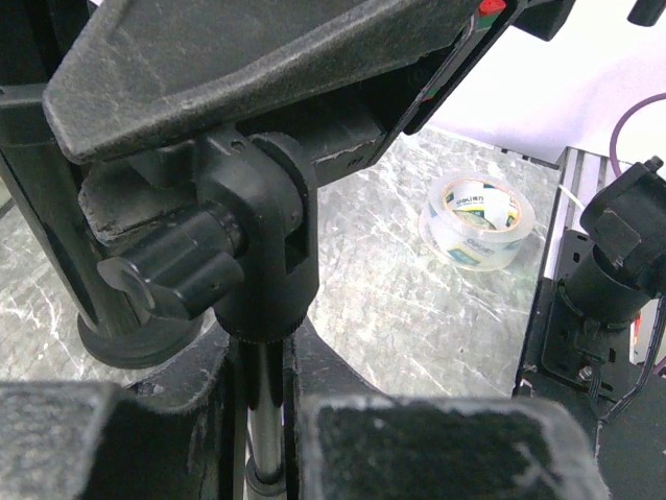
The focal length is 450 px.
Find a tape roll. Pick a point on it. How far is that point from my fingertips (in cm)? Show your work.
Where the fingertips would meet: at (270, 305), depth ≈ 14.9 cm
Tape roll: at (476, 233), depth ≈ 44.2 cm
Forward = object depth − fingertip depth = 44.2 − 14.9 = 29.3 cm
Right of the fingertips ≈ 19.0 cm
Down from the fingertips ≈ -3.6 cm
Distance = √(forward² + right² + down²) = √(29.3² + 19.0² + (-3.6)²) = 35.1 cm
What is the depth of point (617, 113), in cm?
57.7
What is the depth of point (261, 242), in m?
0.08
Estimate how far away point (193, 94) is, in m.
0.07
